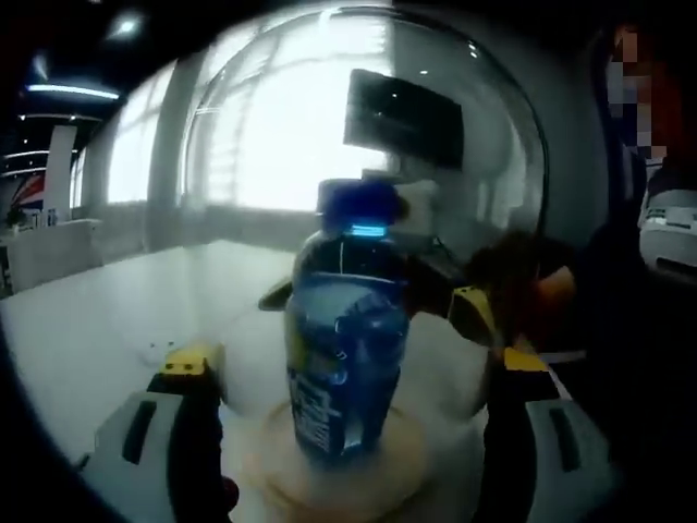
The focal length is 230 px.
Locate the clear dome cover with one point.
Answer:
(272, 120)

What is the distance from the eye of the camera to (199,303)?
40.7cm

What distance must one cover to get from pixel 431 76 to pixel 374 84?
1.810 ft

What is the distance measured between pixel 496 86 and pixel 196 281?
171.0 centimetres

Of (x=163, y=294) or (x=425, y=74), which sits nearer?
(x=163, y=294)

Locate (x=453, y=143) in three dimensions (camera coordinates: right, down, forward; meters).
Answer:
(0.477, -0.526, 0.952)

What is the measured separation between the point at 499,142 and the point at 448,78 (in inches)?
18.96

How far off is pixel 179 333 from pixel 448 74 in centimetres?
162.3

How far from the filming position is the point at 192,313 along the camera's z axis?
14.16 inches

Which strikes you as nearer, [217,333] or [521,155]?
[217,333]

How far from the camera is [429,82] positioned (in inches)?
39.84

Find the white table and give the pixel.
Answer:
(98, 316)

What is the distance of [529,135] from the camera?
35.44 inches

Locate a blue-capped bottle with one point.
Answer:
(346, 360)

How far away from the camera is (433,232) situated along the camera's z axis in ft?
0.724

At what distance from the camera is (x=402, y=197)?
222mm

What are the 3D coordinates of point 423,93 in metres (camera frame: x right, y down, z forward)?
(0.312, -0.726, 0.836)

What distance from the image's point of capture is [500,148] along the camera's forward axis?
3.208 ft

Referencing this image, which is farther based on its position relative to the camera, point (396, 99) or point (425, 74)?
point (425, 74)

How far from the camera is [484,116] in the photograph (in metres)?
0.974
